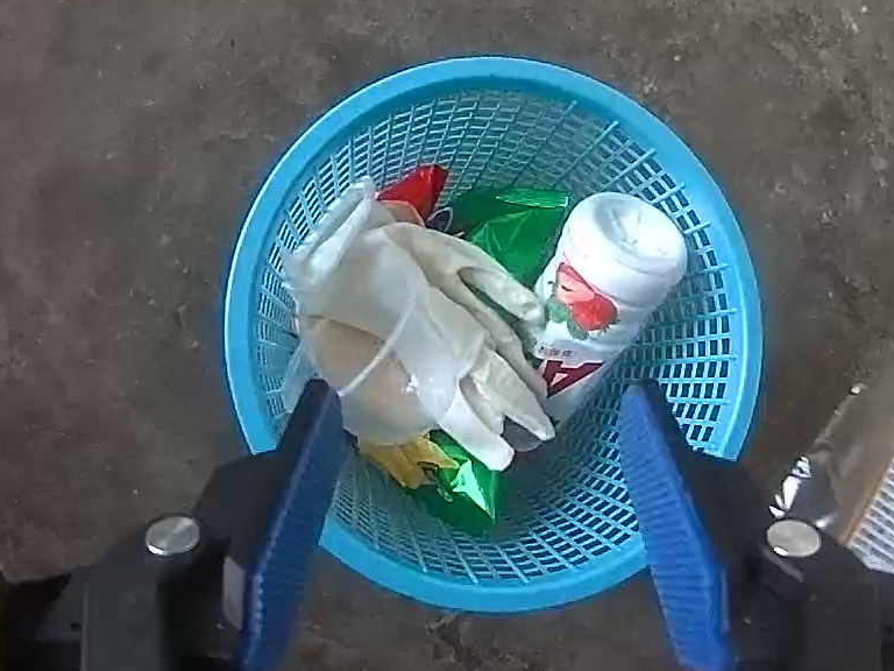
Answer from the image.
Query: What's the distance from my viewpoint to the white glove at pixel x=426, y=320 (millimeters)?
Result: 355 millimeters
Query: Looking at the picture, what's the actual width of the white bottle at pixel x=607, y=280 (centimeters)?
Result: 6.0 centimeters
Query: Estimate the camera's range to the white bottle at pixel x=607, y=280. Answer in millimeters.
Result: 340 millimeters
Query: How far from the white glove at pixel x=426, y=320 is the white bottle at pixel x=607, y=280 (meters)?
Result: 0.091 meters
